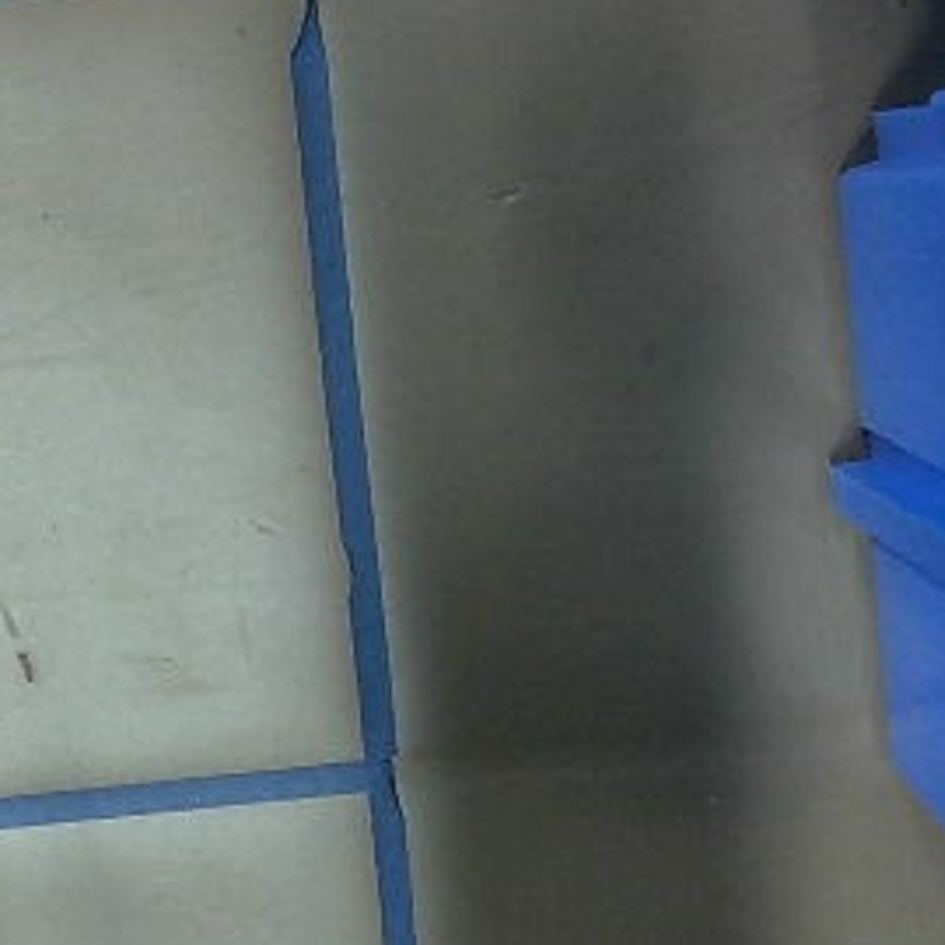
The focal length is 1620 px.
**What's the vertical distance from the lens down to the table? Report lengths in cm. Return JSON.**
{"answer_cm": 45.6}

